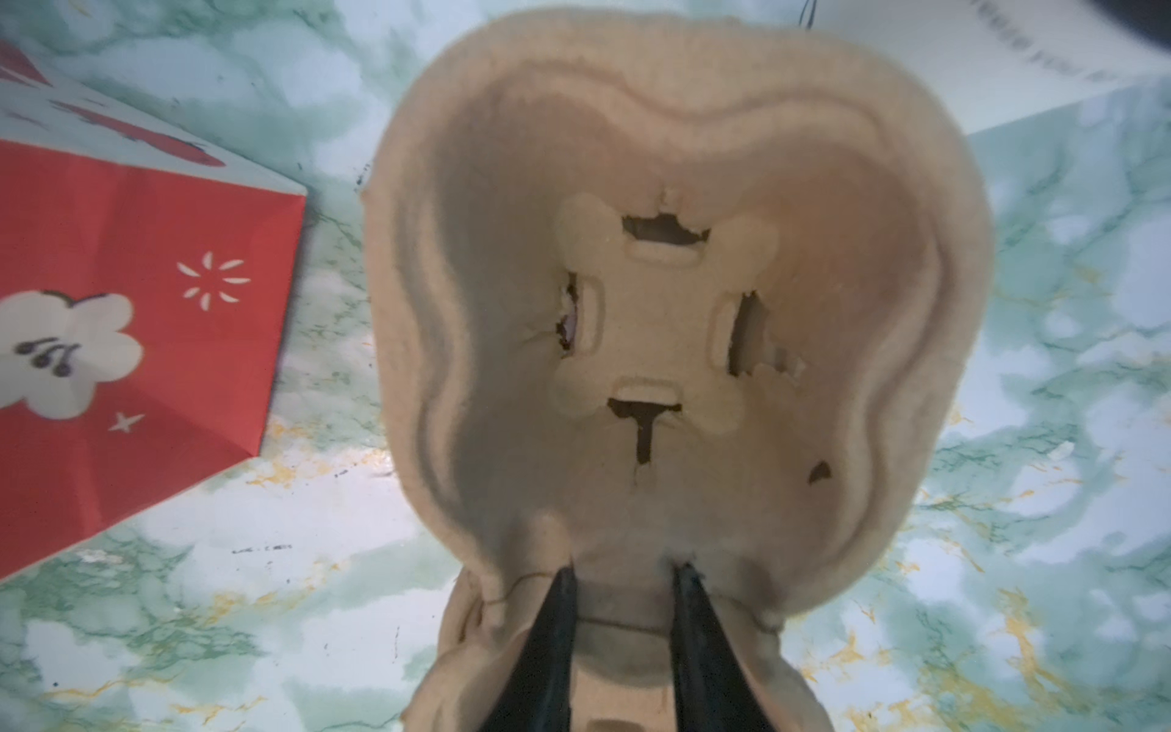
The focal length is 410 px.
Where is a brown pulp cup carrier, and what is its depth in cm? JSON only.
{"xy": [656, 150], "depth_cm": 7.1}
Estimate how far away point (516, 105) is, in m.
0.067
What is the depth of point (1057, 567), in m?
0.188
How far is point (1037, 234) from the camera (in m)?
0.168
